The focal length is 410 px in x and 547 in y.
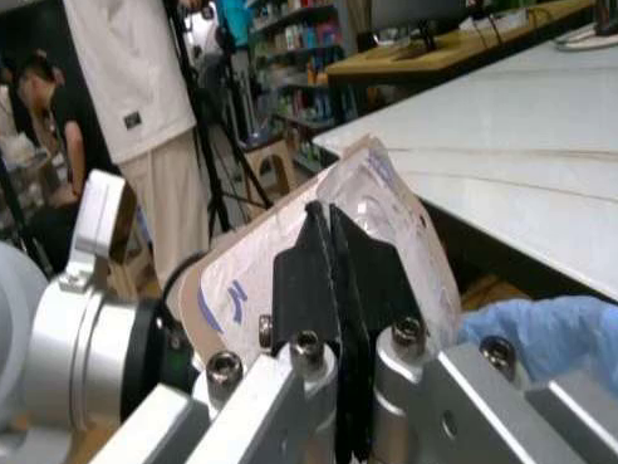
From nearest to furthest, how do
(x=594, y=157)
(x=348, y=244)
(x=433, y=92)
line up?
(x=348, y=244) → (x=594, y=157) → (x=433, y=92)

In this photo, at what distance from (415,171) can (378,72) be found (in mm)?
1314

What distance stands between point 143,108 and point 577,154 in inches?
42.84

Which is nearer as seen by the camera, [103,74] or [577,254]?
[577,254]

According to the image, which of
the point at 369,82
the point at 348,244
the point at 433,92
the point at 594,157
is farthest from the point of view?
the point at 369,82

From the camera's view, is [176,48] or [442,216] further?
[176,48]

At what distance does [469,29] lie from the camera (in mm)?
1775

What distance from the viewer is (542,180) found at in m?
0.462

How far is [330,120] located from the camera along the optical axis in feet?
10.062

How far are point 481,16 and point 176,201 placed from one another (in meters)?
1.675

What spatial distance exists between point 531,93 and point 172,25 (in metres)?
1.070

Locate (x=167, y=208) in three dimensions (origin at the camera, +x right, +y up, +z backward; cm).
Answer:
(-45.2, 5.7, -127.3)

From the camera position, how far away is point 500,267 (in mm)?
412

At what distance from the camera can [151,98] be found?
119.2 cm

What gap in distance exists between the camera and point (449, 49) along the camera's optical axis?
61.48 inches

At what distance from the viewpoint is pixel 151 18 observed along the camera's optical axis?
46.33 inches

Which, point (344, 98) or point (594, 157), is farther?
point (344, 98)

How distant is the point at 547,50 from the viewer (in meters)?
0.963

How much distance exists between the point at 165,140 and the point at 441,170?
35.71 inches

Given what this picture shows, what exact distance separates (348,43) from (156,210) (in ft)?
7.049

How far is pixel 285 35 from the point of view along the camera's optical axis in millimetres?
3616

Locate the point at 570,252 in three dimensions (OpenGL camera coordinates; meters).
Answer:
(0.214, -0.012, -0.346)

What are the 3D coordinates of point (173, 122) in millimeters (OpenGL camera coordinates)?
(-416, 252, -1226)
